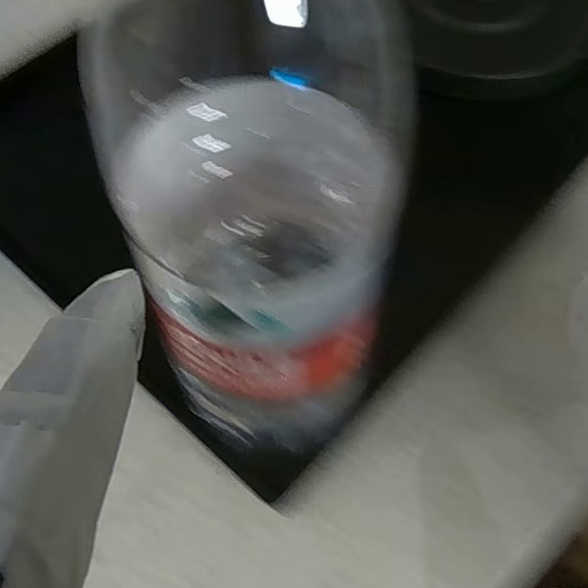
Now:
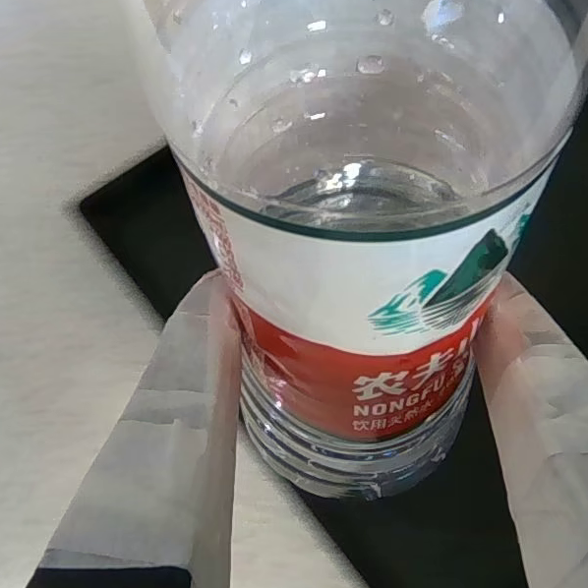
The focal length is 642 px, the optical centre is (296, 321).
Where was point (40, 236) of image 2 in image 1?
out of view
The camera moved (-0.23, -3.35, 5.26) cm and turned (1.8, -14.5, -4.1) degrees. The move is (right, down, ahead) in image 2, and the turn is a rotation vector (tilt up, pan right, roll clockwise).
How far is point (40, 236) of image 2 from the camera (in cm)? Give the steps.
In image 1: out of view, so can't triangulate
Depth ≈ 34.2 cm
